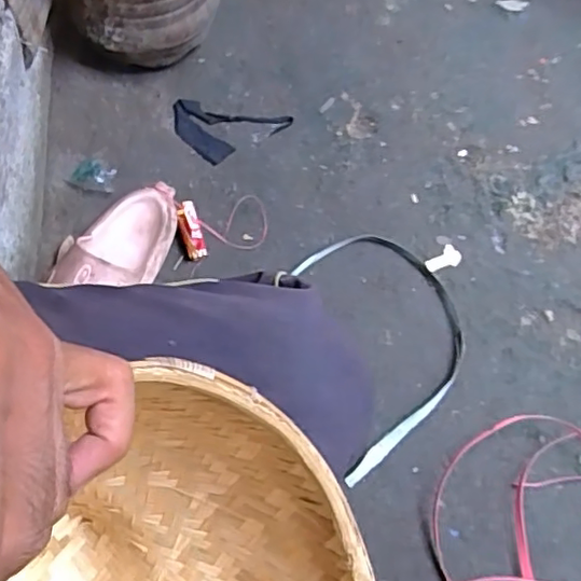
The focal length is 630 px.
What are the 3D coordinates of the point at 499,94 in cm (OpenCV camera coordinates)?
(33.0, -32.6, 106.2)

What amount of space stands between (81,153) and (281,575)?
0.684 metres

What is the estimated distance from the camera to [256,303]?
389 millimetres

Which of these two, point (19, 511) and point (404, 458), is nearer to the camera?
point (19, 511)

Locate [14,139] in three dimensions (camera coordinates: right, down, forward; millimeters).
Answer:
(-331, -181, 692)

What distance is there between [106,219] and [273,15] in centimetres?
46.9

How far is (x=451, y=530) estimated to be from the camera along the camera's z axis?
0.783 meters

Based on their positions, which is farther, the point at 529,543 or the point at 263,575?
the point at 529,543

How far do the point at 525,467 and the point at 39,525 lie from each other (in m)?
0.745

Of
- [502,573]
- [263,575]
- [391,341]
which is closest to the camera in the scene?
[263,575]

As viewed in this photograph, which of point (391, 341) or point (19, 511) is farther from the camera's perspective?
point (391, 341)

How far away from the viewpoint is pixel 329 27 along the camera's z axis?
1.034 meters

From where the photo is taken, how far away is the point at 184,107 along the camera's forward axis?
36.82 inches

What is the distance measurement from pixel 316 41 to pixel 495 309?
503 mm

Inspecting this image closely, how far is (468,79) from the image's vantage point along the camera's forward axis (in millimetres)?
1062

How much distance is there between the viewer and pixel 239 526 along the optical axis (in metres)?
0.380

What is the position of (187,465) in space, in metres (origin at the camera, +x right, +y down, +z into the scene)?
(-0.062, 0.099, 0.367)

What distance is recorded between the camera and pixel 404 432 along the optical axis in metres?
0.815

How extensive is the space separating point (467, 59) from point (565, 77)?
160 millimetres

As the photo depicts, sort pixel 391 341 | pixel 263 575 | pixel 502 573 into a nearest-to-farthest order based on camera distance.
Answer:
pixel 263 575, pixel 502 573, pixel 391 341

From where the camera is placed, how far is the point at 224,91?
0.962m

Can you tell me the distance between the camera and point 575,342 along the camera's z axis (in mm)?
912

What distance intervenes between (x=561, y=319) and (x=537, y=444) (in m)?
0.185
